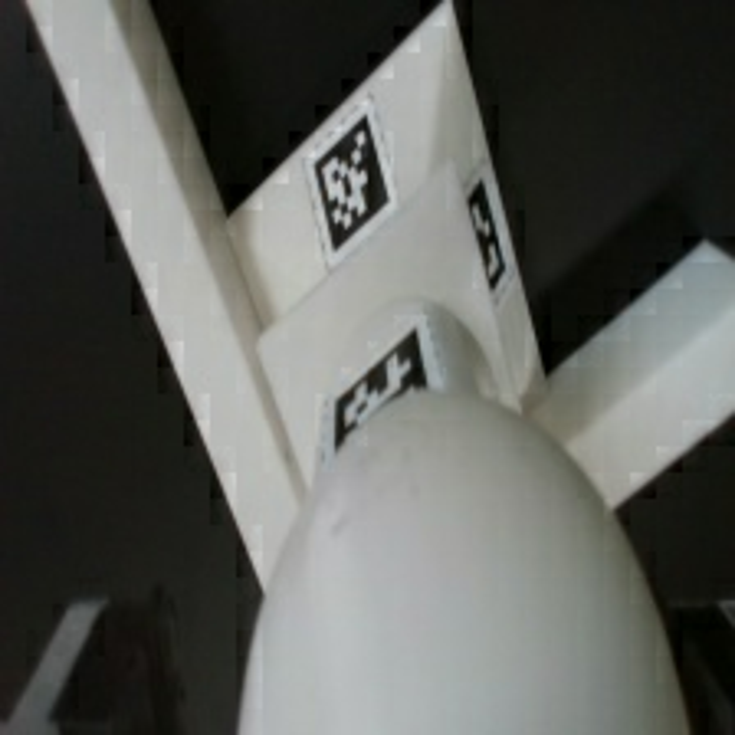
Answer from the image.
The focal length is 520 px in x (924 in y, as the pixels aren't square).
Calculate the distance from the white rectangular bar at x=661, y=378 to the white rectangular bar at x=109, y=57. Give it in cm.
17.5
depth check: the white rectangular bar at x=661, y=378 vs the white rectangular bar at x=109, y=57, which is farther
white rectangular bar at x=661, y=378
